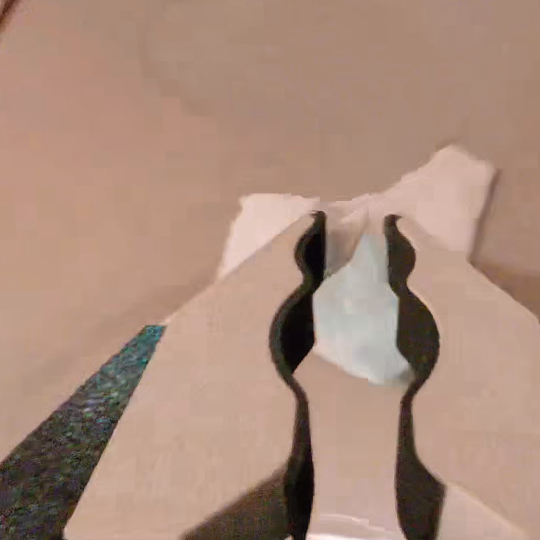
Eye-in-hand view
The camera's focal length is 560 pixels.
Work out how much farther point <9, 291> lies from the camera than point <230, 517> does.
29.1 cm
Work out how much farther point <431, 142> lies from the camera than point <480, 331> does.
16.7 cm
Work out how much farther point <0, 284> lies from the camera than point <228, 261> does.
7.5 cm
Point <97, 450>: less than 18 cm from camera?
Yep
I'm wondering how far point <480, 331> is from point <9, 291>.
32.5 cm
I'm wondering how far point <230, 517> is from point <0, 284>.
33.4 cm
